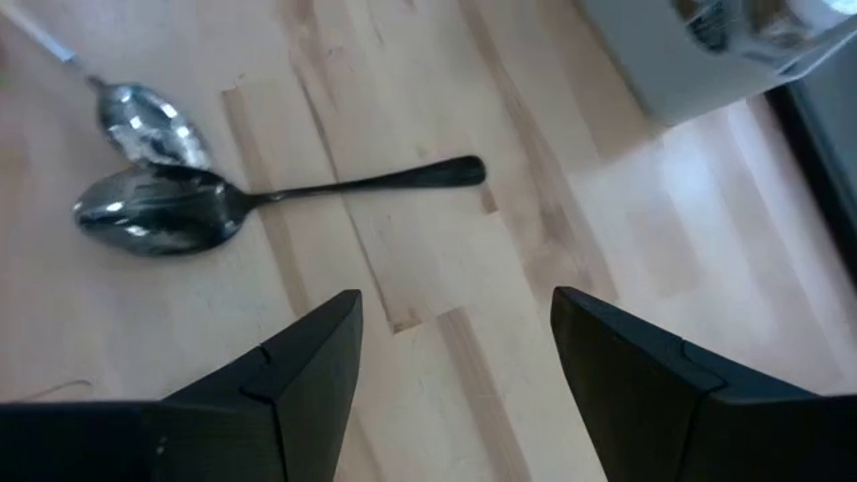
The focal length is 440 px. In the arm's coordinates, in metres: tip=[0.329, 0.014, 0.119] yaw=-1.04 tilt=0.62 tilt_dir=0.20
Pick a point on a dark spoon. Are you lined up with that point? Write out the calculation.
Dark spoon: at (176, 213)
Where the gripper would land, going straight down: (390, 326)
Error right in the image: about -0.101 m
Error up in the image: about 0.047 m
Image right, in the arm's axes = (cos(yaw), sin(yaw)) = (cos(-1.04), sin(-1.04)) = (0.506, -0.862)
Image up, in the arm's axes = (-sin(yaw), cos(yaw)) = (0.862, 0.506)
Move = error right * image right + error up * image up = -0.101 * (0.506, -0.862) + 0.047 * (0.862, 0.506) = (-0.011, 0.111) m
New position = tip + move = (0.329, 0.014) + (-0.011, 0.111) = (0.318, 0.125) m
Length of the move = sqrt((-0.011)^2 + 0.111^2) = 0.112 m
Lined up (within 0.02 m)? 0.112 >= 0.02, so no
